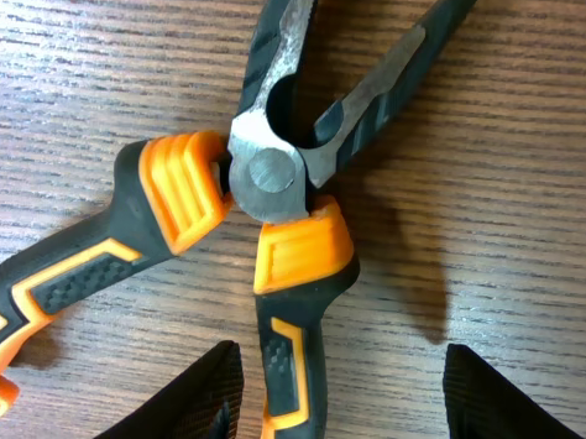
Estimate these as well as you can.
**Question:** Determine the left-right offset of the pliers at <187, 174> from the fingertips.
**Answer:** 2.7 cm left, roughly.

